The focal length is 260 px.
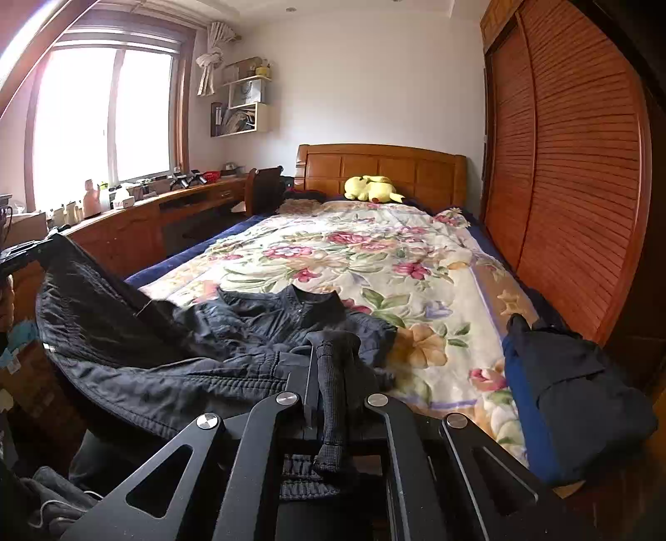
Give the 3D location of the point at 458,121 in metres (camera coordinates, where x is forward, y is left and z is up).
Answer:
(1.589, -1.004, 1.261)

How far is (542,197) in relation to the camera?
738 mm

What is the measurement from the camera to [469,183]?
1.770 metres

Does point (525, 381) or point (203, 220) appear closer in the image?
point (525, 381)

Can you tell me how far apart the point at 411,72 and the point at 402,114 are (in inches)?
16.15

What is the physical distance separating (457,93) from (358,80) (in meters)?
0.809

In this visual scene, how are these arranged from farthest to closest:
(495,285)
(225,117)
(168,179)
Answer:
(225,117) → (168,179) → (495,285)

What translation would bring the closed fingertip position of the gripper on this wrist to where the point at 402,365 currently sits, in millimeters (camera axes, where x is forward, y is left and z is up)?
(354, -141, -122)

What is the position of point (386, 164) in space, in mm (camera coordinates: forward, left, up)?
(1872, -444, 927)

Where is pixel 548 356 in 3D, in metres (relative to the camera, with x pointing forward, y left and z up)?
(0.282, -0.331, -0.111)

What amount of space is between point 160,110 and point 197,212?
0.949 metres

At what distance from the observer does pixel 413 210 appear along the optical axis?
1632 mm

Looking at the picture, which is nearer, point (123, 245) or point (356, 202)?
point (123, 245)

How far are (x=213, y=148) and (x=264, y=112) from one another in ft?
1.923

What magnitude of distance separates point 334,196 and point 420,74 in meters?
1.287

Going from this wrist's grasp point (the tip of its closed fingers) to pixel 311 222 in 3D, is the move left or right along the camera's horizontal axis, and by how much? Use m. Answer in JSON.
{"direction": "left", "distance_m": 0.102}

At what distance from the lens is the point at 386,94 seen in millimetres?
1671

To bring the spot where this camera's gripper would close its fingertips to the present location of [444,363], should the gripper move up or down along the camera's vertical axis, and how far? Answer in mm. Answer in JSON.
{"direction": "down", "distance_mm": 125}

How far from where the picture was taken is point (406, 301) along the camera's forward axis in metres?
0.712

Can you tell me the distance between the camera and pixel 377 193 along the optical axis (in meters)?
1.763

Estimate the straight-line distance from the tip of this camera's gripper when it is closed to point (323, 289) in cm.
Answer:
64.6

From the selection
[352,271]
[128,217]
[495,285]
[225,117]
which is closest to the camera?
[495,285]

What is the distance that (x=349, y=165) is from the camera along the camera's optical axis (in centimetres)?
196.2

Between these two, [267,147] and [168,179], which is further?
[267,147]

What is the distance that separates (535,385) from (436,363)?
0.224 metres

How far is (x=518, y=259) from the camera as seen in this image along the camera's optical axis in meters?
0.971

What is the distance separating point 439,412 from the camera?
0.369 metres
